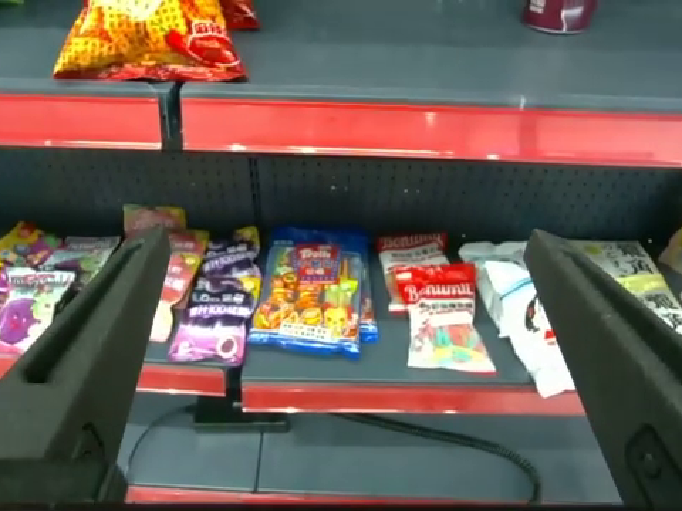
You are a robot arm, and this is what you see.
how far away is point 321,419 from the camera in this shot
The camera is 95.3 cm from point 321,419.
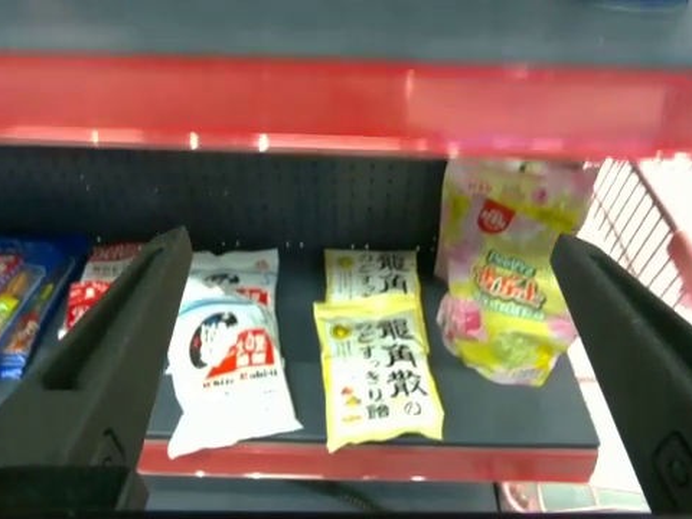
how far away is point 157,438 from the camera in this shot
The camera is 48.5 cm from point 157,438.
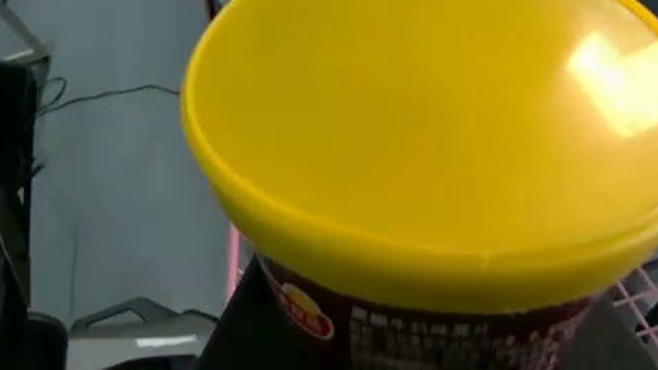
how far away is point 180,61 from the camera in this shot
The camera is 172.1 cm from point 180,61.
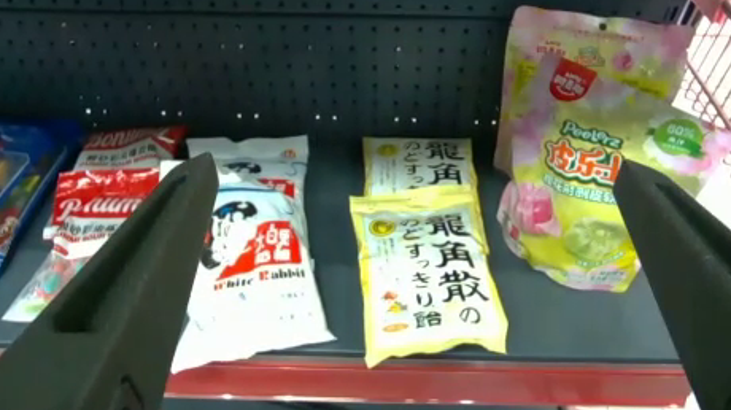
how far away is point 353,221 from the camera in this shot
The camera is 52.3 cm from point 353,221.
